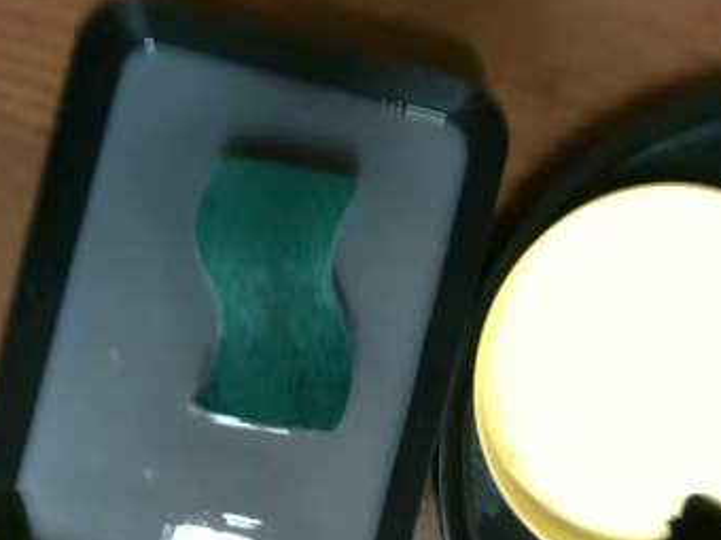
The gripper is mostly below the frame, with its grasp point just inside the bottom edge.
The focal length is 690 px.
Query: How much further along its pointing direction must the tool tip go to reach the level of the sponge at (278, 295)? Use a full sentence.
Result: In the gripper's forward direction, the gap from the tips to the sponge at (278, 295) measures 7.6 in.
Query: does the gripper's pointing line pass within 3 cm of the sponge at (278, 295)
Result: No.
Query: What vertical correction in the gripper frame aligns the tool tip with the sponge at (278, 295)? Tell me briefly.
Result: It's 2.5 in down in the gripper's frame.
